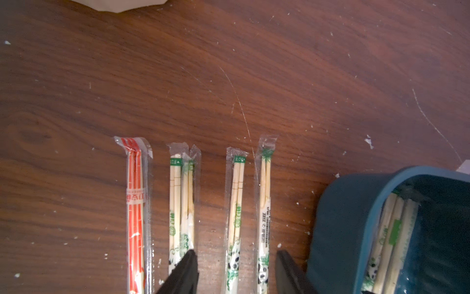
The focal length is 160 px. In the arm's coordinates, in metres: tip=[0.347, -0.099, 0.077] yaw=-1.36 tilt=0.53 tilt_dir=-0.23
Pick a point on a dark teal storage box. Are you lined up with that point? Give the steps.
Dark teal storage box: pixel (355, 196)
Spot straight below the gripper: (219, 218)
Gap right in the picture ~ 0.099 m
Gap up in the picture ~ 0.023 m
Picture right, in the arm's axes = (cos(yaw), sin(yaw)) = (cos(-1.36), sin(-1.36)) = (0.209, -0.978)
Picture up, in the arm's axes = (-sin(yaw), cos(yaw)) = (0.978, 0.209)
Move = gap right * picture right + gap up * picture up = 0.099 * (0.209, -0.978) + 0.023 * (0.978, 0.209) = (0.043, -0.092) m
Target = tip + move = (0.347, -0.099) + (0.043, -0.092) = (0.390, -0.191) m
Distance to move = sqrt(0.043**2 + (-0.092)**2) = 0.102 m
Lined up (within 0.02 m)? 0.102 >= 0.02, so no
